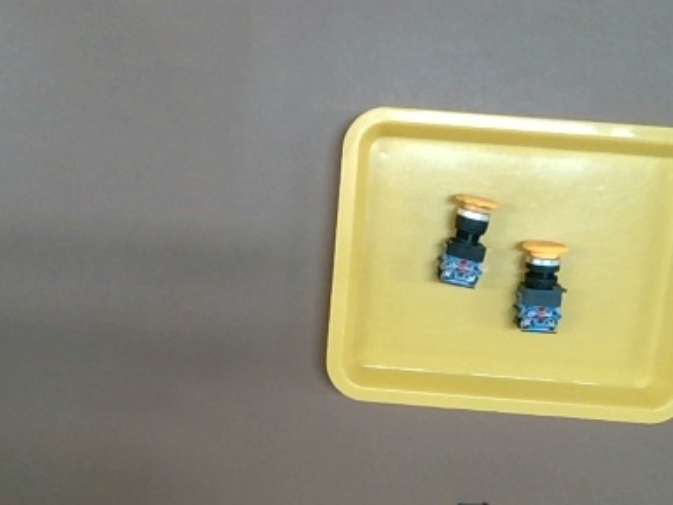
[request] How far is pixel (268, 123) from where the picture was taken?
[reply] Approximately 612 mm.
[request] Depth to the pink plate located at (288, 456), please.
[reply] I can't answer that: there isn't a pink plate in the photo.
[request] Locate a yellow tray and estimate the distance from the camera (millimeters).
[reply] (612, 200), 625 mm
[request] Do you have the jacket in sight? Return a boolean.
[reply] false
